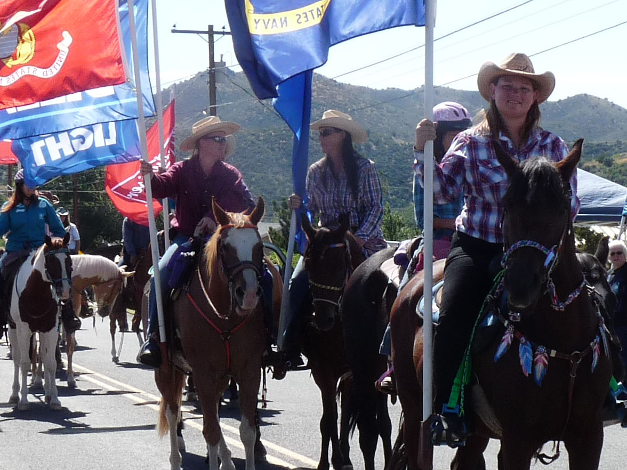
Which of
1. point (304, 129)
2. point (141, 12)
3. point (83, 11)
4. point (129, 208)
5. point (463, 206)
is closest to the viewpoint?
point (463, 206)

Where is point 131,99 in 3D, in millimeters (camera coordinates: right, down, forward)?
(-2149, -1590, 14719)

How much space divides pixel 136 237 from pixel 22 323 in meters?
2.63

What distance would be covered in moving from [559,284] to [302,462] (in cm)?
607

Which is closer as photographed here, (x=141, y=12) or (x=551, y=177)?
(x=551, y=177)

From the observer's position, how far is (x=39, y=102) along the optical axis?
12.8m

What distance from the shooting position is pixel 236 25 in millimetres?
8320

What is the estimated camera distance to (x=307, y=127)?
27.4 feet

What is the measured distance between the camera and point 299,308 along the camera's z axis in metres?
10.2

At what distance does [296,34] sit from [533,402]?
313 centimetres

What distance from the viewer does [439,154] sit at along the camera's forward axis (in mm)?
8865

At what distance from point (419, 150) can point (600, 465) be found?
489 cm

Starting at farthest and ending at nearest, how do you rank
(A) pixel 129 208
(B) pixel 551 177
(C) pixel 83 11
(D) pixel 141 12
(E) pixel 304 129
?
(A) pixel 129 208
(D) pixel 141 12
(C) pixel 83 11
(E) pixel 304 129
(B) pixel 551 177

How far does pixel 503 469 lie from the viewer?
6.22m

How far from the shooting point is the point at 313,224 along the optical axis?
34.7 feet

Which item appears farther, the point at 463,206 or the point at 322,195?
the point at 322,195

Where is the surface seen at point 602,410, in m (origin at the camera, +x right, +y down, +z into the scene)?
(1.51, 0.91, 6.28)

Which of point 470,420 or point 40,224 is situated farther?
point 40,224

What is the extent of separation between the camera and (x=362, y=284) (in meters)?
9.06

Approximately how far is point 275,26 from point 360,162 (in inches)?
90.8

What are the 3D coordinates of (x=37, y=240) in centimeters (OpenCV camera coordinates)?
(-393, 9, 1764)

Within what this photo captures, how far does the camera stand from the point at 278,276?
1094cm

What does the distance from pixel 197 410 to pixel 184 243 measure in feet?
18.1
